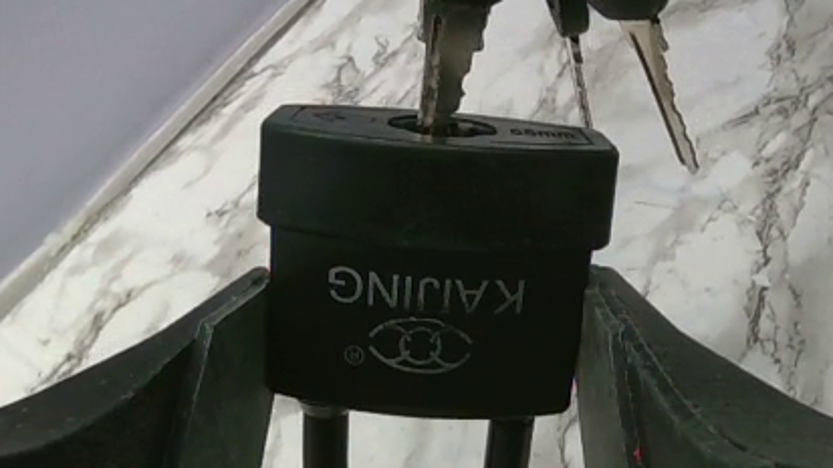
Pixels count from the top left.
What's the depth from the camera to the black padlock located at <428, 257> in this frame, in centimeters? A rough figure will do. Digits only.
12
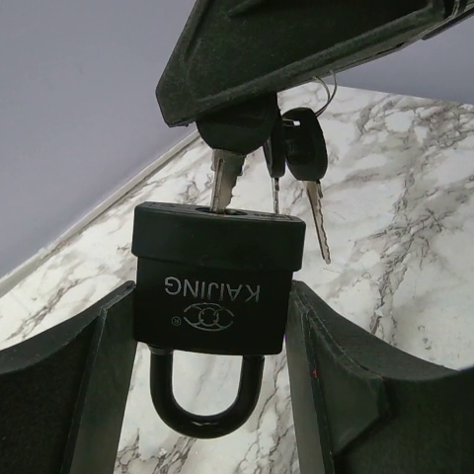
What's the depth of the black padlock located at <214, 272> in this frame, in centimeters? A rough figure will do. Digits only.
12
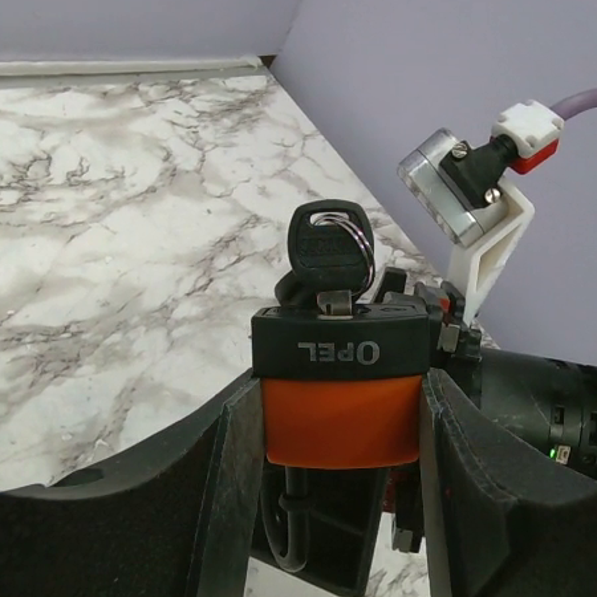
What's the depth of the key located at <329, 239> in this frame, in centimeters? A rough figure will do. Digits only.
13
